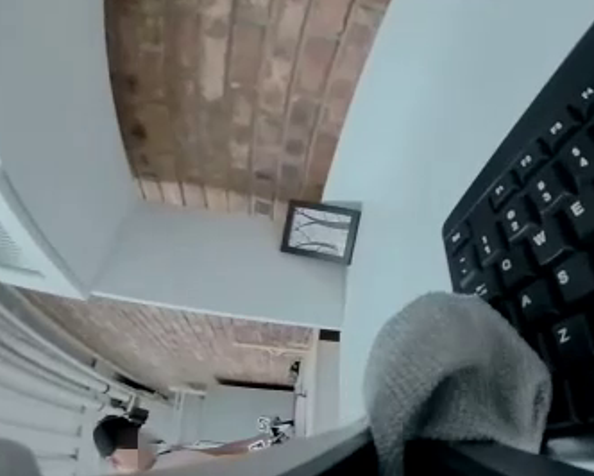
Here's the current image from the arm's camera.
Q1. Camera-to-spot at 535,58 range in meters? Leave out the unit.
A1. 0.116

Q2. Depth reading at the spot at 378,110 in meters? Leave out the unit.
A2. 0.415

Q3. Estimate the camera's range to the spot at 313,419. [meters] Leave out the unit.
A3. 0.882

